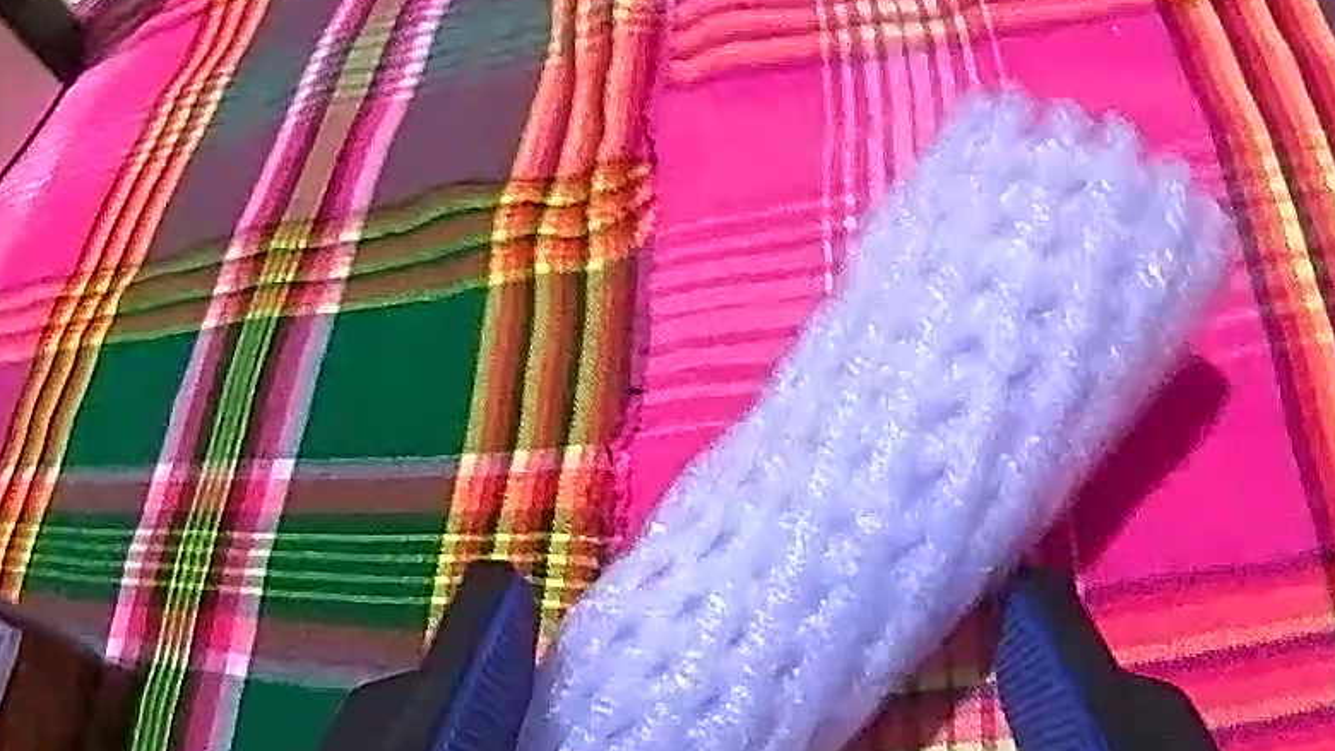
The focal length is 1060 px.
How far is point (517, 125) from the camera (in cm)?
21.3
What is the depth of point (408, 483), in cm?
16.8
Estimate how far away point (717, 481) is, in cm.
11.9
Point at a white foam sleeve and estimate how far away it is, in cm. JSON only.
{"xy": [866, 512], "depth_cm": 11.1}
